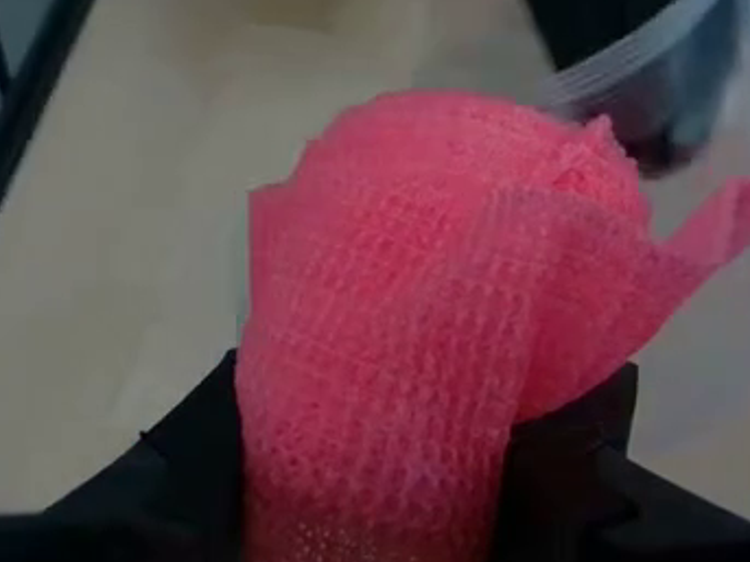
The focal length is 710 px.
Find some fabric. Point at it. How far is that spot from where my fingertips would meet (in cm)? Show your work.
Where the fingertips would meet: pixel (347, 379), depth ~ 10.9 cm
Fabric: pixel (469, 283), depth ~ 7.4 cm
Forward = object depth - fingertip depth = 7.4 - 10.9 = -3.5 cm
Right of the fingertips ~ 0.9 cm
Down from the fingertips ~ -1.6 cm
Distance = sqrt(forward**2 + right**2 + down**2) = sqrt((-3.5)**2 + 0.9**2 + (-1.6)**2) = 4.0 cm
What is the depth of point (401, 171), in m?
0.083
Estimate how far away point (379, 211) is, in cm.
8.0
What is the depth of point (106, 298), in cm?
27.9
